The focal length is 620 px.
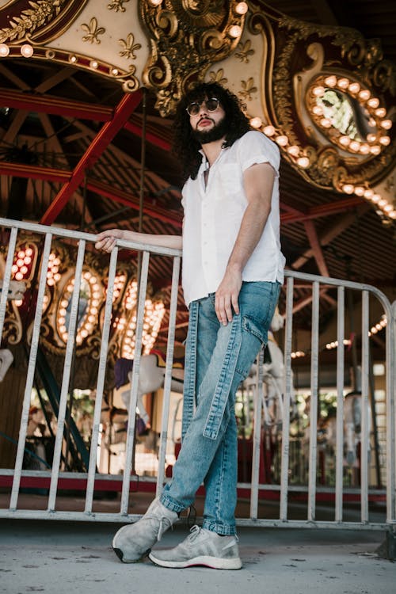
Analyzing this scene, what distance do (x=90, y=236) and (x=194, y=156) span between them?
511mm

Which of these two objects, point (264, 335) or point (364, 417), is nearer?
point (264, 335)

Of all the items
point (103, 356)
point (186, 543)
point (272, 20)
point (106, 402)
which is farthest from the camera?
point (106, 402)

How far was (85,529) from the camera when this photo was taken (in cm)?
306

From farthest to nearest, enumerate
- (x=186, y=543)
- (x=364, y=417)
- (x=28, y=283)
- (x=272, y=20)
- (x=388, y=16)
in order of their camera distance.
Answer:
1. (x=28, y=283)
2. (x=388, y=16)
3. (x=272, y=20)
4. (x=364, y=417)
5. (x=186, y=543)

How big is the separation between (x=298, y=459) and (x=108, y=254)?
29.2 ft

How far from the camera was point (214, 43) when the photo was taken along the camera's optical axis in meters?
3.53

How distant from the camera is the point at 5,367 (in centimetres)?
561

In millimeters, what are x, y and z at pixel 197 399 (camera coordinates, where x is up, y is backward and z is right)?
(-343, -2080, -1)

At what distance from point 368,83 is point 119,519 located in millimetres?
3208

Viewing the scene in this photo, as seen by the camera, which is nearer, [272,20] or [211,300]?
[211,300]

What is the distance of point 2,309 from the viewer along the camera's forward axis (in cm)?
213

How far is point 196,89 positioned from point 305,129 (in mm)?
1684

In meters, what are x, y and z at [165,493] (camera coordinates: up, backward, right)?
(-0.60, -1.91, -0.10)

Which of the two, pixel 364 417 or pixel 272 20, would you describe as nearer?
pixel 364 417

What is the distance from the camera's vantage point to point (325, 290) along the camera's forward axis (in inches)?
464

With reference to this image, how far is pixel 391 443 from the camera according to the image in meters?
2.78

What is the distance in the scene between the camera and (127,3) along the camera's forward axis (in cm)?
328

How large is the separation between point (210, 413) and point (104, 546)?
76 centimetres

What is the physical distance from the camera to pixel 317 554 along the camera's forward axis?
233 centimetres

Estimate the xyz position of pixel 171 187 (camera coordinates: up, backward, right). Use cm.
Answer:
(126, -715, -31)

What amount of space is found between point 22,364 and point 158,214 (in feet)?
8.98

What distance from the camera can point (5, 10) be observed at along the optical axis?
3049 millimetres
